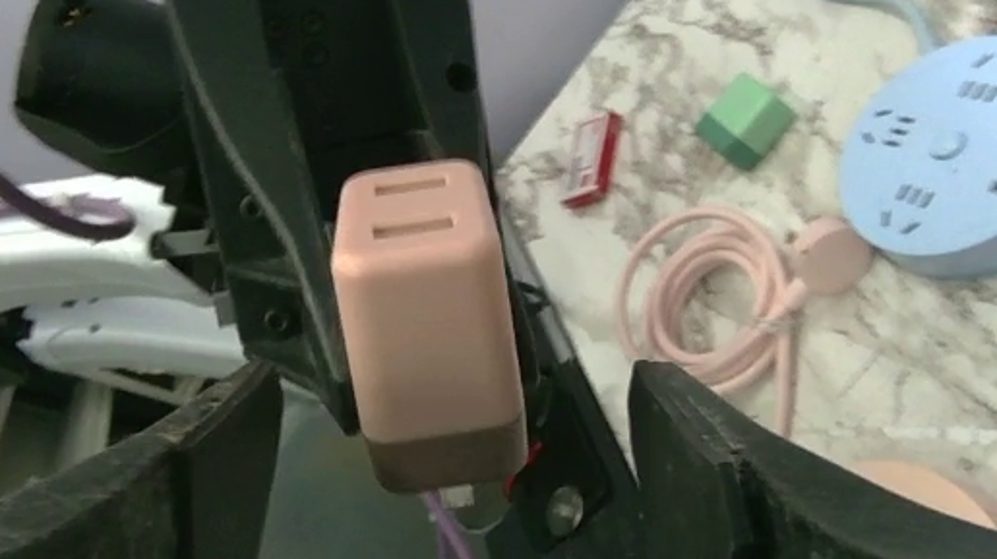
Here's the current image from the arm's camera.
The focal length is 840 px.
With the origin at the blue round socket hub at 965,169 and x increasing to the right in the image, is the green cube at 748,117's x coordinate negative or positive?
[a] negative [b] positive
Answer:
[a] negative
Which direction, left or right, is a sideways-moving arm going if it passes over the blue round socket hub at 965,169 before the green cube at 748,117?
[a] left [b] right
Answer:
[a] left
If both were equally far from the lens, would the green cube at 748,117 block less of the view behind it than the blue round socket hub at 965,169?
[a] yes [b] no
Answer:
[a] yes
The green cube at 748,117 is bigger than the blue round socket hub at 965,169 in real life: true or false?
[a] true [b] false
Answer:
[b] false
